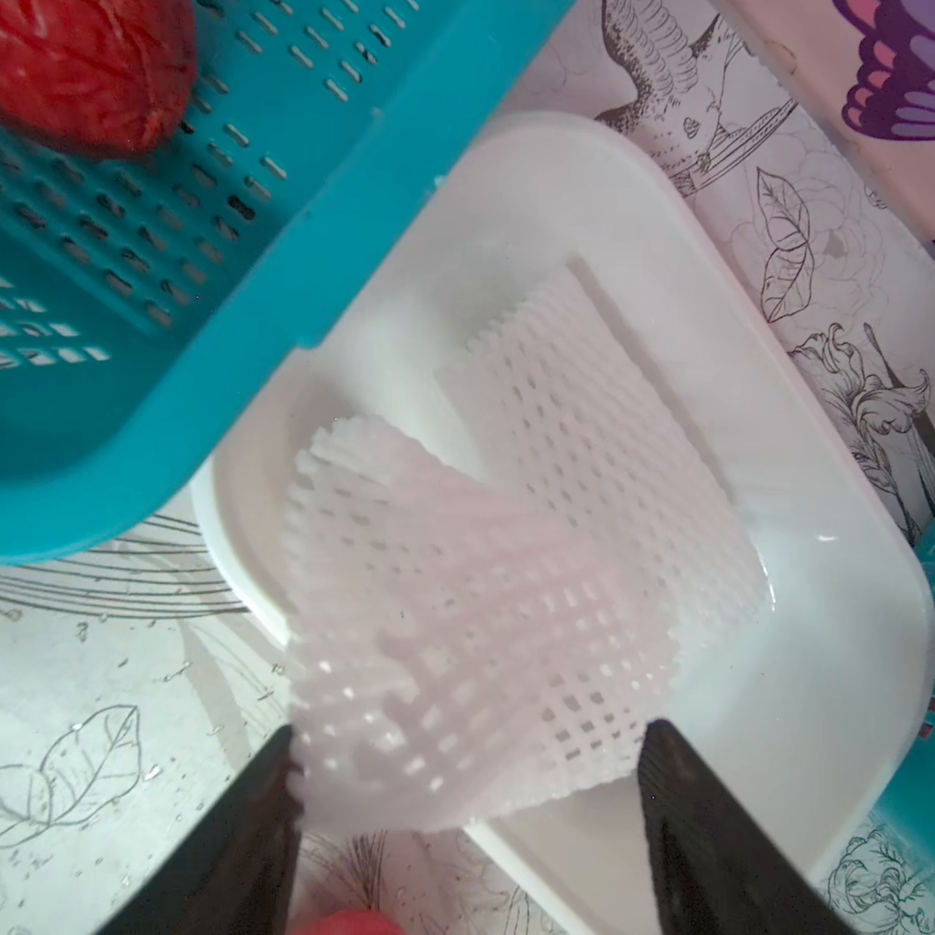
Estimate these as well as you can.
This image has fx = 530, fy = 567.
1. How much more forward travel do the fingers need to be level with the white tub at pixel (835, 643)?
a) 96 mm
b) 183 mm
a) 96 mm
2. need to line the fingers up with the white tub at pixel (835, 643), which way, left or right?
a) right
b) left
a) right
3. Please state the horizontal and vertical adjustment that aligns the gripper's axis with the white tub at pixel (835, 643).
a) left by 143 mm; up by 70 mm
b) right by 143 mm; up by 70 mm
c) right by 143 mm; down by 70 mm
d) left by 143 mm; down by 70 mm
c) right by 143 mm; down by 70 mm
